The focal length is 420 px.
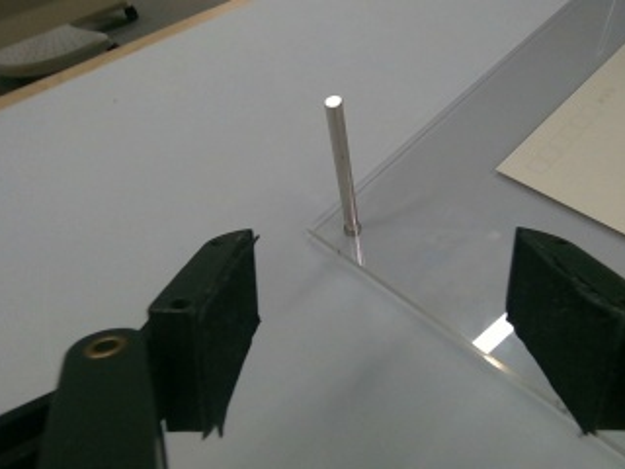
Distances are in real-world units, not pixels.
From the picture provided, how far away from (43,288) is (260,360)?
0.376ft

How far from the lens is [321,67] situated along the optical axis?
28.0 centimetres

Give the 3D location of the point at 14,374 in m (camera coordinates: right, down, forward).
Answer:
(-0.119, 0.056, 0.175)

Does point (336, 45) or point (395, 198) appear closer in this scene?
point (395, 198)

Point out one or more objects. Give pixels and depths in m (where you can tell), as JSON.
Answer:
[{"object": "upright metal pin", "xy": [344, 161], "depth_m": 0.161}, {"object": "clear acrylic sheet", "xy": [471, 194]}]

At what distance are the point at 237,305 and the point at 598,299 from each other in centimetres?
6.6

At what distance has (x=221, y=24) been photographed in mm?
342

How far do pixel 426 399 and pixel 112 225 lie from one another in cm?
17.1

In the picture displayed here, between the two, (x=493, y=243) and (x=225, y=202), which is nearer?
(x=493, y=243)

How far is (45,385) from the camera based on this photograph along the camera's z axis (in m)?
0.170

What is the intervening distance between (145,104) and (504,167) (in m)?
0.227

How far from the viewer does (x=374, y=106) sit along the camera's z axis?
24.5cm

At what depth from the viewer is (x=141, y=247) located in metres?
0.207

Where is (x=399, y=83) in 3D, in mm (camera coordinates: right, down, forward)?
(54, -93, 255)

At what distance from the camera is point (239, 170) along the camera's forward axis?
0.750 ft

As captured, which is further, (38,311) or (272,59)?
(272,59)

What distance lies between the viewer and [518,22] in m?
0.276

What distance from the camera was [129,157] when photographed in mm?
253
